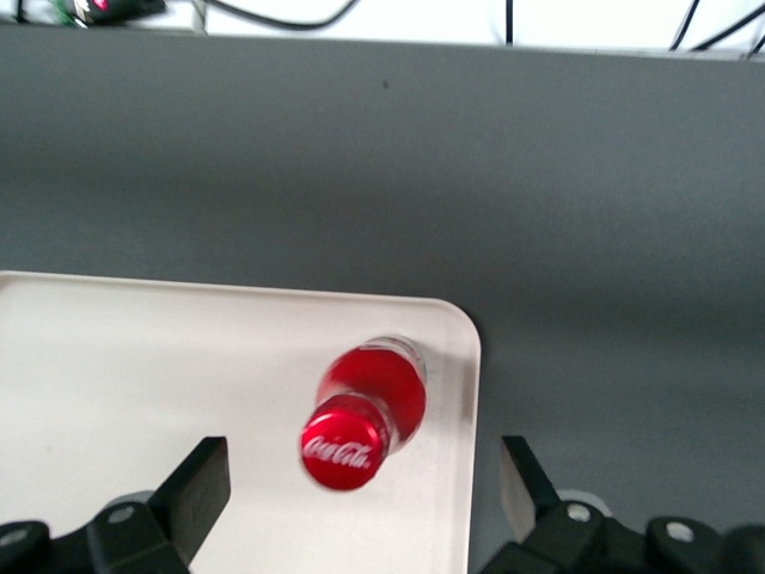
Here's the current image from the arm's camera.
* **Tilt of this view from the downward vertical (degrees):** 5 deg
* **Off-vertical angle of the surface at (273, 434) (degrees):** 90 deg
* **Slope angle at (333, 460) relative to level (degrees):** 5 deg
